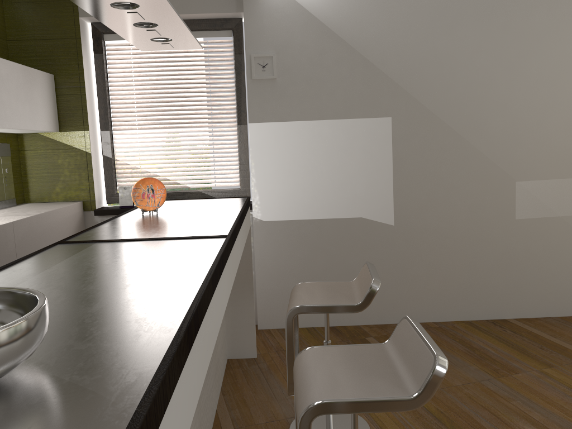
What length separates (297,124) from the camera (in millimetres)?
3785

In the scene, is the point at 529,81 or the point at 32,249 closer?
the point at 32,249

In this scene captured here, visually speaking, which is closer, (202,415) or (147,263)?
(147,263)

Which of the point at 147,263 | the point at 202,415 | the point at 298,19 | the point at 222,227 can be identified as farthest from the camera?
the point at 298,19

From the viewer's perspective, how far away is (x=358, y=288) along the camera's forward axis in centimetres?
243

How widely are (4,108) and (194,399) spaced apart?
279 centimetres

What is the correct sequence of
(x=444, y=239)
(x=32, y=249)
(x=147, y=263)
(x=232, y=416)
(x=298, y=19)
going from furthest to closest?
(x=444, y=239) → (x=298, y=19) → (x=32, y=249) → (x=232, y=416) → (x=147, y=263)

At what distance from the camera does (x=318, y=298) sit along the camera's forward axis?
2.35m

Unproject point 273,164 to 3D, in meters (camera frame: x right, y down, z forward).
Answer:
(-0.09, -0.39, 3.82)

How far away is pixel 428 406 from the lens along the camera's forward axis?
9.02 feet

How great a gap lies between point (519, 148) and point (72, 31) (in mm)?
3543

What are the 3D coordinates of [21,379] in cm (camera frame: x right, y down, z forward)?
(-40, 25, 75)

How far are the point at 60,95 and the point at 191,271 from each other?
306 centimetres

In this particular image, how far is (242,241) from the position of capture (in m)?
2.49

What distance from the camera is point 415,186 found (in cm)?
387

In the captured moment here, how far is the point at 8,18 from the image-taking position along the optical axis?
147 inches

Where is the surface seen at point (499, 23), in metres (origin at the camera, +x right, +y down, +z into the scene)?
(1.60, -1.43, 3.72)

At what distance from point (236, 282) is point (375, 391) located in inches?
79.9

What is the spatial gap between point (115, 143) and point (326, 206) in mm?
1802

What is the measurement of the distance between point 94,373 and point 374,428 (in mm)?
2132

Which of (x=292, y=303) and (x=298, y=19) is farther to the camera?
(x=298, y=19)

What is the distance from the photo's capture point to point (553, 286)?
4.01 m

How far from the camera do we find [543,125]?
3.83 m
